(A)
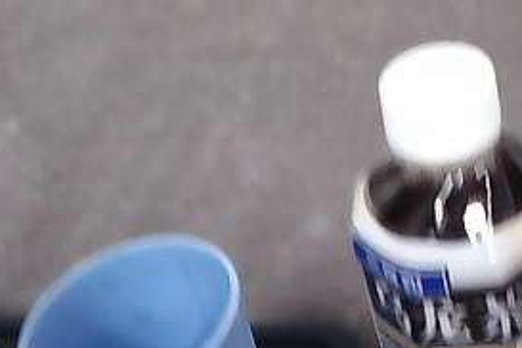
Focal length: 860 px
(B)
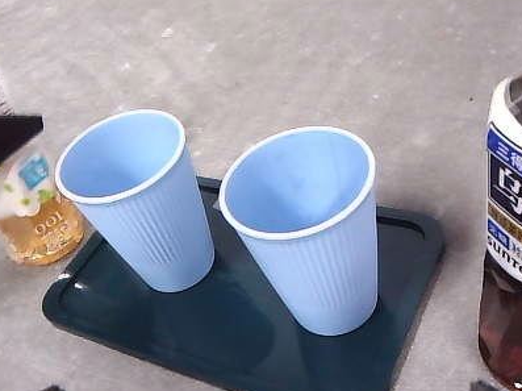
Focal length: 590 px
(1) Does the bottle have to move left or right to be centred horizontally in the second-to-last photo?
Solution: Left.
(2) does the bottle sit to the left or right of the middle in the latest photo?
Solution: Left.
